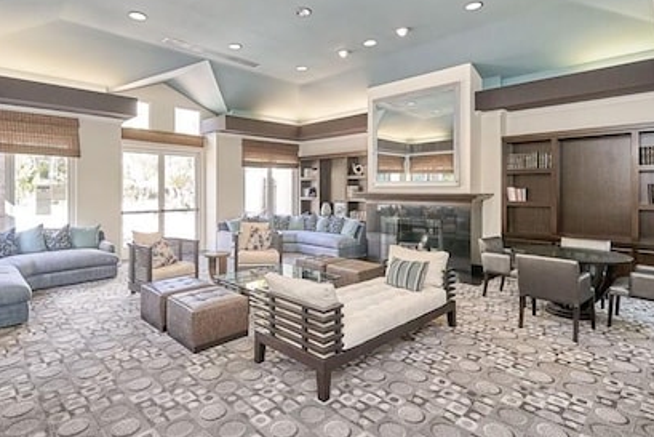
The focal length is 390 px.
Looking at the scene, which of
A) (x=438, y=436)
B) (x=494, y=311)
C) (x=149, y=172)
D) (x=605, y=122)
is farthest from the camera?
(x=149, y=172)

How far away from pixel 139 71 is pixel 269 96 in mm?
2689

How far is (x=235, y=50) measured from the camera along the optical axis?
5.91 meters

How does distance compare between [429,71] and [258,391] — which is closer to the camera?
[258,391]

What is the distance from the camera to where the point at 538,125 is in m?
6.11

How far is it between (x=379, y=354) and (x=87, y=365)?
2.35m

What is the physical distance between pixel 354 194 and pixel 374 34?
11.5ft

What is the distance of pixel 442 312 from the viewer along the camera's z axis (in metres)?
3.89

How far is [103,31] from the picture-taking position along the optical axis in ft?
17.4

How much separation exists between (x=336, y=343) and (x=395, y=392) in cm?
52

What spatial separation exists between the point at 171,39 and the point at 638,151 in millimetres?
6537

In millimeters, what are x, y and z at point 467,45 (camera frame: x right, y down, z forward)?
(1995, -2495, 5603)

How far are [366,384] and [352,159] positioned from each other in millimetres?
6804

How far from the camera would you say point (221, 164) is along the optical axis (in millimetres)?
8441

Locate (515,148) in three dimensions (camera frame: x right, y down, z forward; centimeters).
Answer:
(301, -116, 647)

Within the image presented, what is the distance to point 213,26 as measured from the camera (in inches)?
195

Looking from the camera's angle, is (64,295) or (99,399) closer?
(99,399)

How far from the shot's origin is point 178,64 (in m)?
6.59

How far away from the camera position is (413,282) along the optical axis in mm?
3898

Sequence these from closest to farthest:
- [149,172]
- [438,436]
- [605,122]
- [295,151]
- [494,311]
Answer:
[438,436]
[494,311]
[605,122]
[149,172]
[295,151]

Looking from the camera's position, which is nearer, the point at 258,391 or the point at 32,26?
the point at 258,391

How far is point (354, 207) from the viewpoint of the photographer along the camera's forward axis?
927 centimetres

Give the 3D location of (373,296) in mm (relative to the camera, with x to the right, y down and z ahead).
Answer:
(405, 696, 3684)
